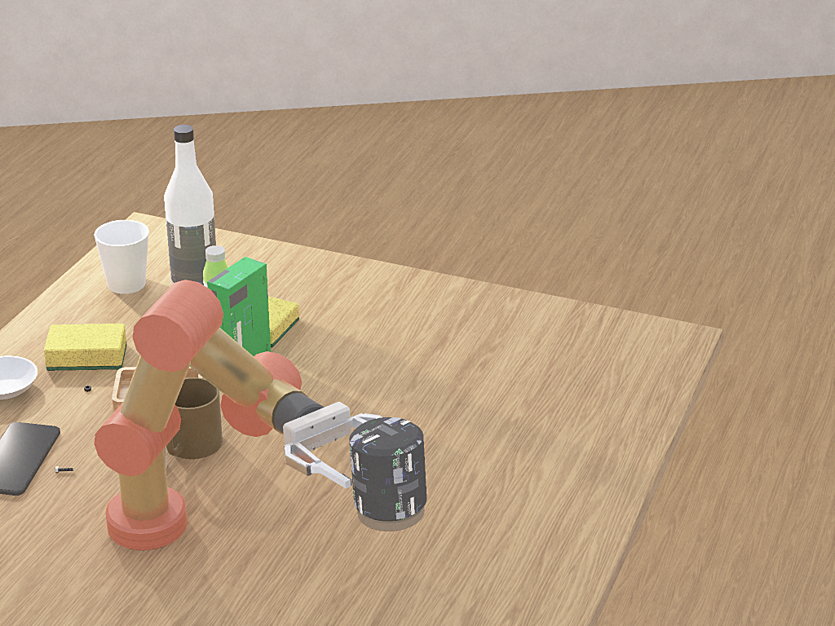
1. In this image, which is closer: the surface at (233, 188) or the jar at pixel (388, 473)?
The jar at pixel (388, 473) is in front.
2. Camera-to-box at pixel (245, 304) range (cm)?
Estimated at 256 centimetres.
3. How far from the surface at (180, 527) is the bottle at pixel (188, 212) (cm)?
They're about 60 centimetres apart.
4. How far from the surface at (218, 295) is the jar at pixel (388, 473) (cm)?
They're about 59 centimetres apart.
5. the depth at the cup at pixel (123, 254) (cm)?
Close to 277 centimetres.
